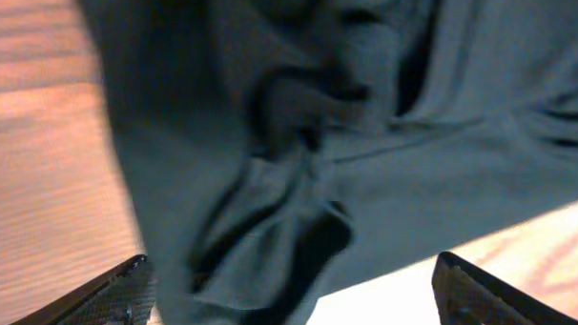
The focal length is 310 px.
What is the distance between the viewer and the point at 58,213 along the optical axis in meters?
0.178

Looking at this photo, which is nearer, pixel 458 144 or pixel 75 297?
pixel 75 297

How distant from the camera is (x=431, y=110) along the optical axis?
0.163 meters

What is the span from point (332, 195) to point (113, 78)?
144 millimetres

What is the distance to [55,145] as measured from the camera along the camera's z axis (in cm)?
17.2

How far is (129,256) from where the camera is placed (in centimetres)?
18.8

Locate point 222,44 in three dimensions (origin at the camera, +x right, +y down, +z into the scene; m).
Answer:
(-0.037, -0.065, 0.169)

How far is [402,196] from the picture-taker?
201mm

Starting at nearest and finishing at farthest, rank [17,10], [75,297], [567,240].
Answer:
[75,297]
[17,10]
[567,240]

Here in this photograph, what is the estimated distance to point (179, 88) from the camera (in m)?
0.173

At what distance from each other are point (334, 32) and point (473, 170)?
128 millimetres

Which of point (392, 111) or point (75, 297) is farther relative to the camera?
point (392, 111)

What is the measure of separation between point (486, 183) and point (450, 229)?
0.128 ft

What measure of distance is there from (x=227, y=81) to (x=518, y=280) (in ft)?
0.849

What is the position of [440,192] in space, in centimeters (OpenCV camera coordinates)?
(9.9, 1.9, 20.3)

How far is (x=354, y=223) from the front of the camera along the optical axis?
0.659 feet

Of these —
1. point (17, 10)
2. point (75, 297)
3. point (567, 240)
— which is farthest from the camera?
point (567, 240)

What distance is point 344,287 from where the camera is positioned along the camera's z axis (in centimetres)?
21.2

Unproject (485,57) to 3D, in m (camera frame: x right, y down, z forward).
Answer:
(0.098, -0.052, 0.153)

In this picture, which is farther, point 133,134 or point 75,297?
point 133,134

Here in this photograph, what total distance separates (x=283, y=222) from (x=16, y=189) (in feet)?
0.502

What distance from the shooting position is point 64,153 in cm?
17.3

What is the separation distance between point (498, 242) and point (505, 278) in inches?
1.21
